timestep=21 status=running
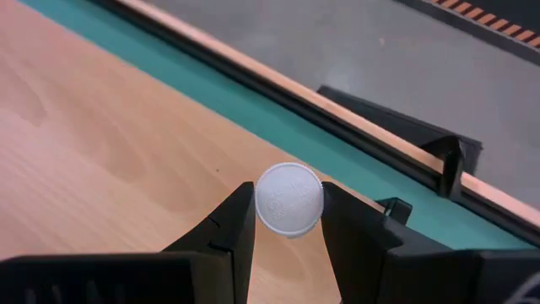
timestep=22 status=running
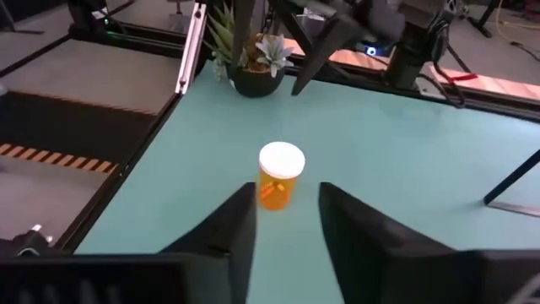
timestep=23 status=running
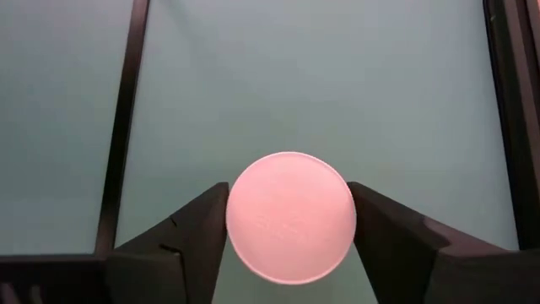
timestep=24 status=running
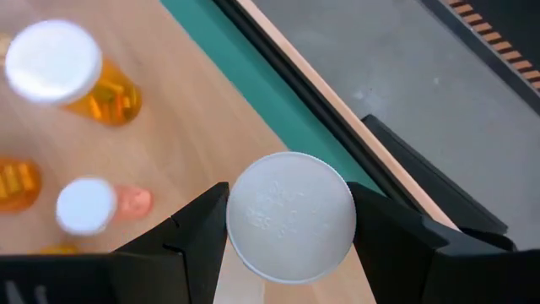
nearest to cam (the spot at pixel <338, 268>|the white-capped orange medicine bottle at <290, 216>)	The white-capped orange medicine bottle at <290, 216>
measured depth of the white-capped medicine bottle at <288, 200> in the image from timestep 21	0.098 m
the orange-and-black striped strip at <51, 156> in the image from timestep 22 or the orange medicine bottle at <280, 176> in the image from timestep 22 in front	The orange medicine bottle
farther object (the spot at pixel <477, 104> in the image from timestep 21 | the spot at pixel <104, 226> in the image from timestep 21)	The spot at pixel <477, 104> in the image from timestep 21
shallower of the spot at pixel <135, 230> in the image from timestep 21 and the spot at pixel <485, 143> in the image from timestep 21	The spot at pixel <135, 230> in the image from timestep 21
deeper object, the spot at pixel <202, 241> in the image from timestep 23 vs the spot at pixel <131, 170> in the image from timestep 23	The spot at pixel <131, 170> in the image from timestep 23
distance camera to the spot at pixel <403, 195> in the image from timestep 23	0.157 m
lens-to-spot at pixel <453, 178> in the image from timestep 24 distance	1.175 m
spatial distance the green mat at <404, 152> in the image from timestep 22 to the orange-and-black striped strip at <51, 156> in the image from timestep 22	1.316 m
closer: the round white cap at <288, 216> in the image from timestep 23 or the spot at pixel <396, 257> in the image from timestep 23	The spot at pixel <396, 257> in the image from timestep 23
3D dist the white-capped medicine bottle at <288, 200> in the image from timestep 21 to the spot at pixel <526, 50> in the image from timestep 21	1.706 m
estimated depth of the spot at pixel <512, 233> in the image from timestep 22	0.318 m
